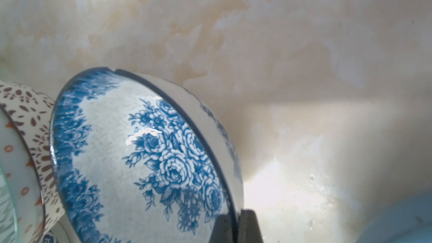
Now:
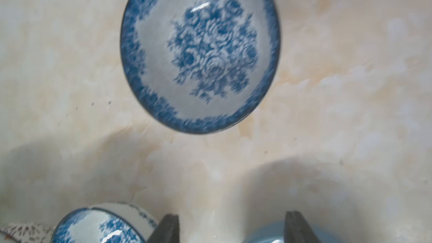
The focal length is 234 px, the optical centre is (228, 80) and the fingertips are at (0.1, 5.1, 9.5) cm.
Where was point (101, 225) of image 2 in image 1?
[132, 115]
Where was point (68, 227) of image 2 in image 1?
[80, 101]
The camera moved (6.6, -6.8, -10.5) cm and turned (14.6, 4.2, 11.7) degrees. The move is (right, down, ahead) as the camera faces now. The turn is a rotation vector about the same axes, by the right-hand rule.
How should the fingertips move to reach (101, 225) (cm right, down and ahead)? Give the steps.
Same point in image 1: (132, 115)
Lens distortion: small, but non-square pixels can throw off triangulation
Depth ≈ 21.0 cm
Right of the camera ≈ -11.4 cm
Down from the camera ≈ 12.1 cm
Offset = (right, down, depth) − fingertips = (-11.4, 12.1, 21.0) − (0.1, 5.1, 9.5) = (-11.5, 7.0, 11.5) cm
Would the fingertips close on that exact spot? no
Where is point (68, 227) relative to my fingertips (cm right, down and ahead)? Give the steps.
Same point in image 1: (80, 101)
Lens distortion: small, but non-square pixels can throw off triangulation
Depth ≈ 19.8 cm
Right of the camera ≈ -13.6 cm
Down from the camera ≈ 11.6 cm
Offset = (right, down, depth) − fingertips = (-13.6, 11.6, 19.8) − (0.1, 5.1, 9.5) = (-13.7, 6.5, 10.3) cm
Would the fingertips close on that exact spot? no
